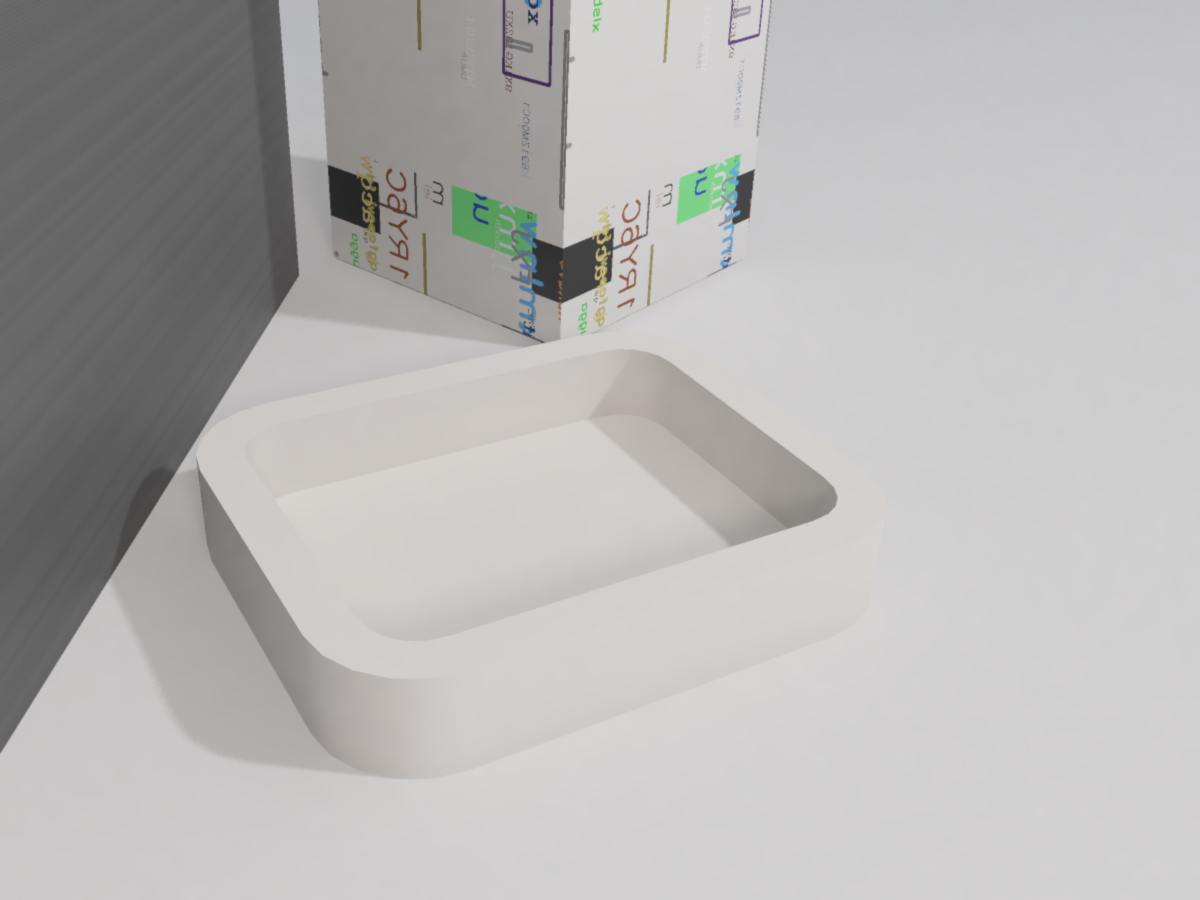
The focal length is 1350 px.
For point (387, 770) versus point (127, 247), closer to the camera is point (387, 770).
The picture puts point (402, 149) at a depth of 28.8 cm.
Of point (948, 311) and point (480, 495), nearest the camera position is point (480, 495).
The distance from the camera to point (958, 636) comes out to 20.4 cm.
